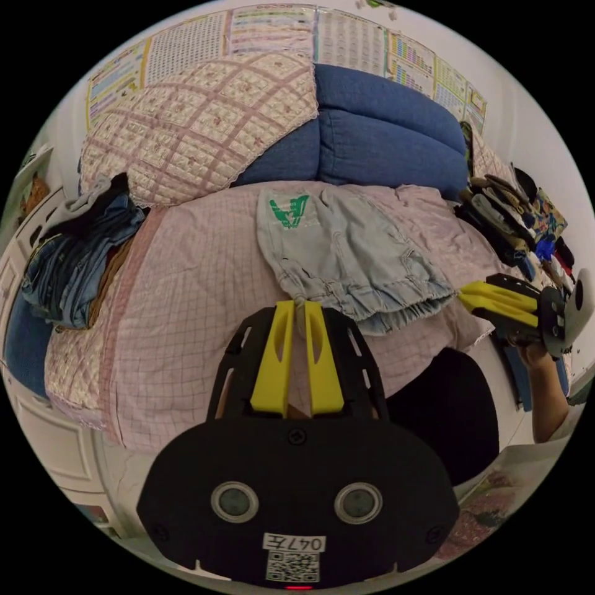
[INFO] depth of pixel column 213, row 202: 1.24 m
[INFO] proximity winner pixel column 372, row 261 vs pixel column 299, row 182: Pixel column 372, row 261
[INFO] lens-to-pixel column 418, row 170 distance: 1.46 m
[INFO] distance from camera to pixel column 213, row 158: 1.08 m
